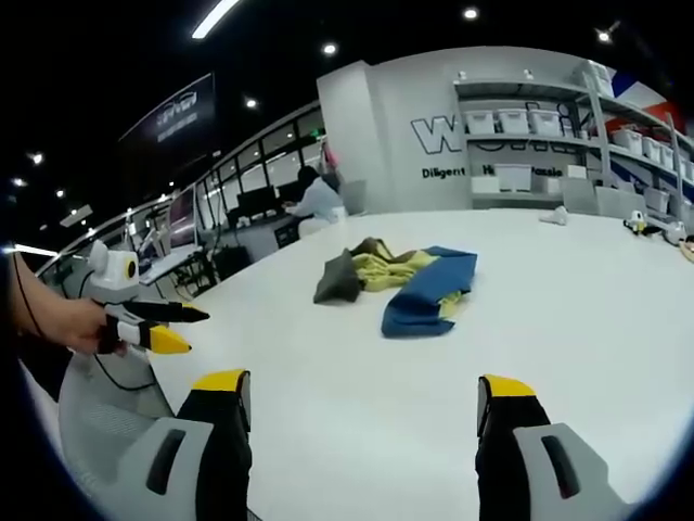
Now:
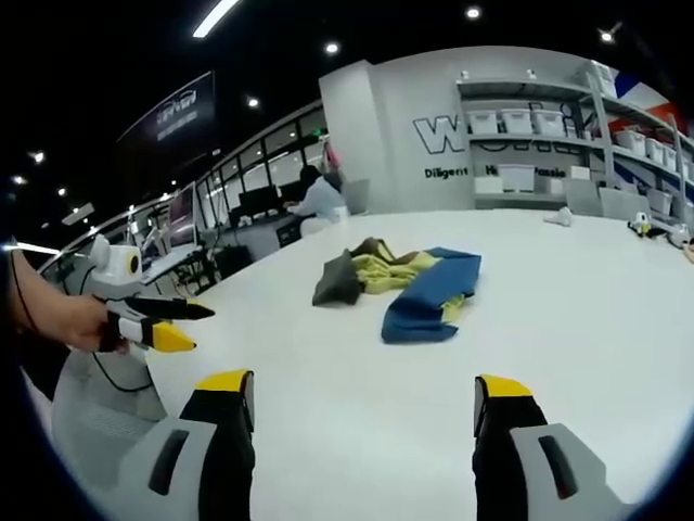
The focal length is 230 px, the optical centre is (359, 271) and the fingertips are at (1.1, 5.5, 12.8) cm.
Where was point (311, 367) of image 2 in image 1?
[313, 362]
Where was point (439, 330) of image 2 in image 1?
[437, 325]
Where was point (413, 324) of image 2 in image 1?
[411, 320]
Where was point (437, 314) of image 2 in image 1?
[435, 309]
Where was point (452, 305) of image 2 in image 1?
[449, 301]
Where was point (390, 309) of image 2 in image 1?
[390, 306]
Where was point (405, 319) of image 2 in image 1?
[404, 315]
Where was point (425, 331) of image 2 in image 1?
[423, 326]
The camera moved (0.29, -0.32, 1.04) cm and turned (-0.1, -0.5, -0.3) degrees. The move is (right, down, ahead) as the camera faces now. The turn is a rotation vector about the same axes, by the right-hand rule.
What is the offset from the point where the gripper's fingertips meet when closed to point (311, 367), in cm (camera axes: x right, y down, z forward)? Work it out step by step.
In image 1: (313, 362)
Lens distortion: small
Corrected for the turn = (313, 362) rotated by (0.1, 0.5, 0.3) degrees = (315, 361)
Disparity in y = 361 - 367 = -6 px, too small to triangulate
Depth ≈ 27.4 cm
Right of the camera ≈ -6.2 cm
Down from the camera ≈ 12.3 cm
From the fingertips = (right, down, depth) - fingertips = (-6.2, 12.3, 27.4) - (1.1, 5.5, 12.8) = (-7.3, 6.8, 14.6) cm
Between the fingers? no
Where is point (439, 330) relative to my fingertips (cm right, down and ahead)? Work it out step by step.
In image 1: (437, 325)
Lens distortion: small
Corrected for the turn = (437, 325) rotated by (0.1, 0.5, 0.3) degrees = (439, 325)
Disparity in y = 325 - 330 = -5 px, too small to triangulate
Depth ≈ 27.8 cm
Right of the camera ≈ 10.3 cm
Down from the camera ≈ 7.6 cm
From the fingertips = (right, down, depth) - fingertips = (10.3, 7.6, 27.8) - (1.1, 5.5, 12.8) = (9.2, 2.1, 15.0) cm
Between the fingers? no
